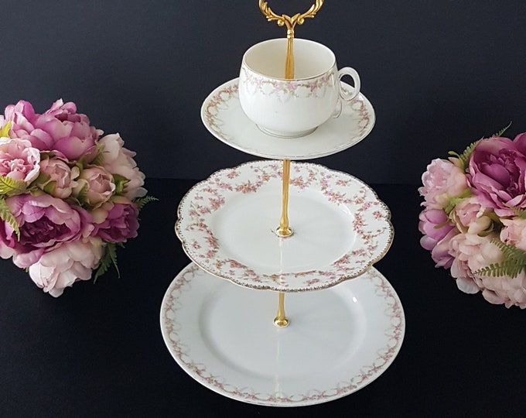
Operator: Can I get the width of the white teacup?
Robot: roughly 110 mm
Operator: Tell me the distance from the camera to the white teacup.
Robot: It's about 1031 mm away.
